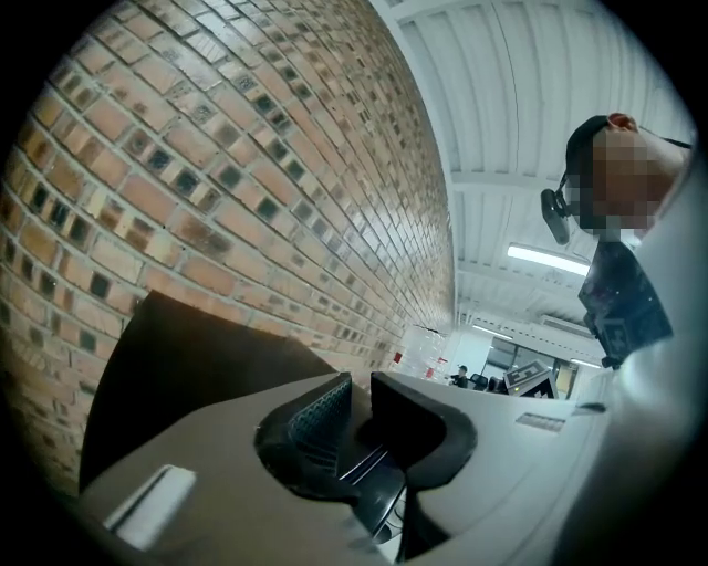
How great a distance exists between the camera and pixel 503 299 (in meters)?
3.047

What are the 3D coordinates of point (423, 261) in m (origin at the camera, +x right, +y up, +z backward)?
(0.455, 0.161, -1.138)

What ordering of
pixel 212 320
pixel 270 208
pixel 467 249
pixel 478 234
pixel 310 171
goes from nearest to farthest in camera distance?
1. pixel 212 320
2. pixel 270 208
3. pixel 310 171
4. pixel 478 234
5. pixel 467 249

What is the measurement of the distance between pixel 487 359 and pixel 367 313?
5.214 metres

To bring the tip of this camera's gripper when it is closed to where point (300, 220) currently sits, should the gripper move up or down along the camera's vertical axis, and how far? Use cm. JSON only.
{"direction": "up", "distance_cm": 21.7}

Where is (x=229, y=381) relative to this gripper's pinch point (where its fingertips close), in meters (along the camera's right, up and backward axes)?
(-0.163, -0.064, -0.043)

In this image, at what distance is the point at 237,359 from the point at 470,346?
5494 millimetres

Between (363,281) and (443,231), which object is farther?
(443,231)

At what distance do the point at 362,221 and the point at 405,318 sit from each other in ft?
2.694

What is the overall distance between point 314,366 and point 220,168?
0.460 metres

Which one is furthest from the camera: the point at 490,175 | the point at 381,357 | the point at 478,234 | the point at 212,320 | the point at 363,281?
the point at 478,234

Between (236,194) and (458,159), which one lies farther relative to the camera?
(458,159)

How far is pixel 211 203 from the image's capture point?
0.241 meters

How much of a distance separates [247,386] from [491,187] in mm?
2031

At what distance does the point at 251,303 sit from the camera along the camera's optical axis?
35.5 centimetres

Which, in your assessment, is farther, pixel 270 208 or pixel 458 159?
pixel 458 159

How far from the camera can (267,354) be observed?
0.285 meters

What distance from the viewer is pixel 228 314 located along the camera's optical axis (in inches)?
12.48

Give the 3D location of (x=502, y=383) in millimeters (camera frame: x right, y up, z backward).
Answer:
(209, -145, -176)

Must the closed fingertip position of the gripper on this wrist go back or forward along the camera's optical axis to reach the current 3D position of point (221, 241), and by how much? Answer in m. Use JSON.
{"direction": "forward", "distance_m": 0.166}

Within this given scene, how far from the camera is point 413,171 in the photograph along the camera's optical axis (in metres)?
0.756

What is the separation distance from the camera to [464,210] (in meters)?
1.826

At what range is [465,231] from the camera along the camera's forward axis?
2135 millimetres

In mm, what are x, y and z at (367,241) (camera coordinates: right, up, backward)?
(33, 163, -625)

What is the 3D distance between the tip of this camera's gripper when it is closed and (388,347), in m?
1.048

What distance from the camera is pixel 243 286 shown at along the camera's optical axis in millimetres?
334

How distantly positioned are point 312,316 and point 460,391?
0.489 m
